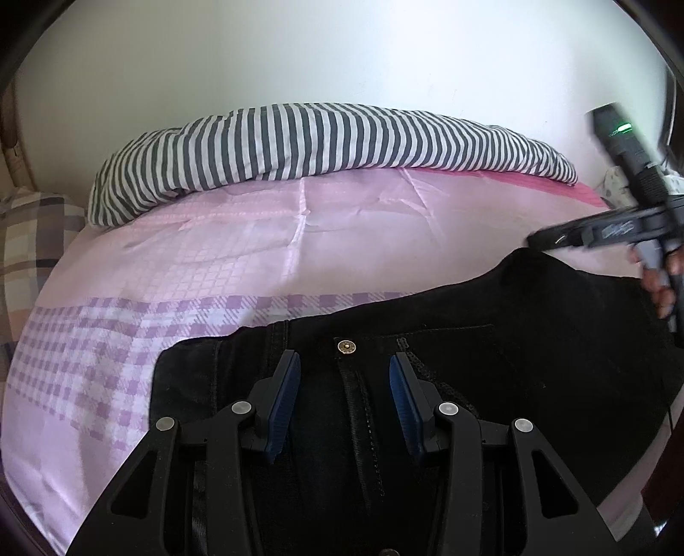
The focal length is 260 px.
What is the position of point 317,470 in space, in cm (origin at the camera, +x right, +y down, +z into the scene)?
(-1.2, 9.4, 11.2)

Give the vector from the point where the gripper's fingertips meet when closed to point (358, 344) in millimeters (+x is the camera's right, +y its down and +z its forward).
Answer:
(11, 0, 33)

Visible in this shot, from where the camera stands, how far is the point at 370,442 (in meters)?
0.12

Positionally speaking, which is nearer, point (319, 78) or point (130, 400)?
point (130, 400)

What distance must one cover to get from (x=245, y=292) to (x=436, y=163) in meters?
0.34

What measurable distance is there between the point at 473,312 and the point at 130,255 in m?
0.37

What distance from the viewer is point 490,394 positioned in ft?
0.46

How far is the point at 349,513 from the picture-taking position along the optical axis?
0.10 meters

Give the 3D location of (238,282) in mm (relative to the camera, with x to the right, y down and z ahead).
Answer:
(-91, -6, 221)

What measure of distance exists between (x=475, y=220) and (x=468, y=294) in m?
0.14

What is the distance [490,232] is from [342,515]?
309mm

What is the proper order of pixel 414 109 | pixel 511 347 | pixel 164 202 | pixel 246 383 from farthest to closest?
1. pixel 414 109
2. pixel 164 202
3. pixel 511 347
4. pixel 246 383

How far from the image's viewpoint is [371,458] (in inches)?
4.66

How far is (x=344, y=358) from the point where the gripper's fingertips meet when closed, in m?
0.03

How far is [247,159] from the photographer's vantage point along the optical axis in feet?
1.00

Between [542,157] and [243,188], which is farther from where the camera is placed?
[542,157]

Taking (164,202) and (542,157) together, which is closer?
(164,202)

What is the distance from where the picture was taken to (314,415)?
0.13 m

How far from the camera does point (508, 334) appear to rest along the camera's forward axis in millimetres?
172

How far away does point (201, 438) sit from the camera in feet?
0.22

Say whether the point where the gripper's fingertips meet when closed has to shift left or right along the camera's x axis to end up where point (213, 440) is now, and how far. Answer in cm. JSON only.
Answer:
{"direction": "left", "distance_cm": 3.7}

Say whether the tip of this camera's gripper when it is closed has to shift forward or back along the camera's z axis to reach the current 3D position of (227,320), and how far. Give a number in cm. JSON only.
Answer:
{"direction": "forward", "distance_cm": 6.4}

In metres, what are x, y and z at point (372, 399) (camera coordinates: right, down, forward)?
(0.017, 0.061, 0.137)

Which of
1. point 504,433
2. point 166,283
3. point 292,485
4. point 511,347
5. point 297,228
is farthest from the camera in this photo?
point 297,228

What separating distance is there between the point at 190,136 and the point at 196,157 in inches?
1.46

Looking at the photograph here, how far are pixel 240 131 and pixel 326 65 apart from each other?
0.785ft

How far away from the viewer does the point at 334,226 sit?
27.3cm
